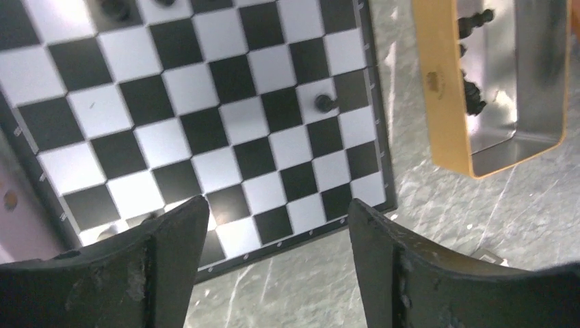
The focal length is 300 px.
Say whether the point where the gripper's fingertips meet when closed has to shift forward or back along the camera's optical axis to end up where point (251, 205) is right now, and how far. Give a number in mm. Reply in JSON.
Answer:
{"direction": "forward", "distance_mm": 103}

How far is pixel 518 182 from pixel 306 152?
0.954 feet

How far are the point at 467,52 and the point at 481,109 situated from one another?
2.36 inches

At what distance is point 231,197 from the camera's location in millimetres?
245

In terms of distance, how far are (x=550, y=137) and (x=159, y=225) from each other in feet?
1.220

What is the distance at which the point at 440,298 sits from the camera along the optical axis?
0.061 m

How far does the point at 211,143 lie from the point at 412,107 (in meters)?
0.198

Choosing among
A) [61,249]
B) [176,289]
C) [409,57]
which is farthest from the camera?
[409,57]

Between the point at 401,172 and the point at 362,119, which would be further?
the point at 401,172

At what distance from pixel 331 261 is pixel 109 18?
0.282 meters

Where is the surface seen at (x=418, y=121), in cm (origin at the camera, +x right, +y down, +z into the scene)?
(13.2, -4.5, 29.9)

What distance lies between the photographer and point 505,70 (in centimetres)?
31.0

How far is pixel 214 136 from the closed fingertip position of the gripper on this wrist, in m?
0.104

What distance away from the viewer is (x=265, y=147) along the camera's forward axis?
24.3cm

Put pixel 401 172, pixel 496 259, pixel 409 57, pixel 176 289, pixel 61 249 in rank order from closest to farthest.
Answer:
pixel 176 289 < pixel 61 249 < pixel 409 57 < pixel 401 172 < pixel 496 259

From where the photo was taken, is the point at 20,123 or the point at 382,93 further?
the point at 382,93

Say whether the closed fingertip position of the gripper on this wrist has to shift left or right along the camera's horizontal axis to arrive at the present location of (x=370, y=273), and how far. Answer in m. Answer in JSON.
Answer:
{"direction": "right", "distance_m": 0.036}

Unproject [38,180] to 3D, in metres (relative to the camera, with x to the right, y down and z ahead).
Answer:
(-0.175, 0.010, 0.204)

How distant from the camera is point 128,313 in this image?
3.06 inches

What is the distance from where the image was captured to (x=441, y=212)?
33.6 cm

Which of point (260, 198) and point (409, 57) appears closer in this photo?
point (260, 198)

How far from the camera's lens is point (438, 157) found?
30.4 cm

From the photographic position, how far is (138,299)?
8.3 cm

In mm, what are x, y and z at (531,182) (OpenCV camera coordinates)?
(304, 20, 367)

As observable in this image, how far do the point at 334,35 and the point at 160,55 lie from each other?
5.27 inches

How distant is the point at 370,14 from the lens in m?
0.242

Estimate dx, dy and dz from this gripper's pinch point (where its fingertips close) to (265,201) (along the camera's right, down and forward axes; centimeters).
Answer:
(-1.4, 1.4, 10.5)
